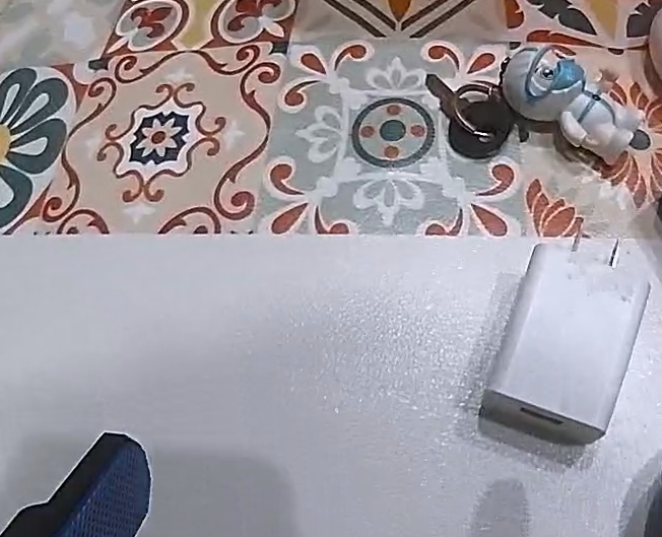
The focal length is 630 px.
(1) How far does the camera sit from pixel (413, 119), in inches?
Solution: 8.9 in
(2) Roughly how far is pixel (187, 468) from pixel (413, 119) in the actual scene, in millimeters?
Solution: 145 mm
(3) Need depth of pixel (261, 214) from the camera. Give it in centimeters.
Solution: 21.6 cm
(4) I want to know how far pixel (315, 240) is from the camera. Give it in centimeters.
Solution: 20.8 cm
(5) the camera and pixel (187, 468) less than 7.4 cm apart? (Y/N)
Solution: N
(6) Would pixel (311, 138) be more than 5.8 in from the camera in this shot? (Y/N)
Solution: Y
